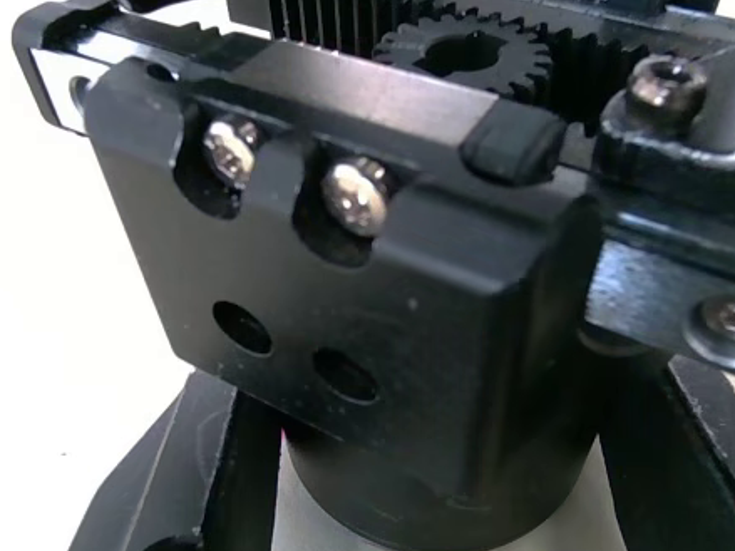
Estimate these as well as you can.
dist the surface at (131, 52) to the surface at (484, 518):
6 centimetres
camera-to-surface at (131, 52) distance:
6 centimetres
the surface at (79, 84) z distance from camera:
7 centimetres
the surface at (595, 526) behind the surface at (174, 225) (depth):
3 centimetres
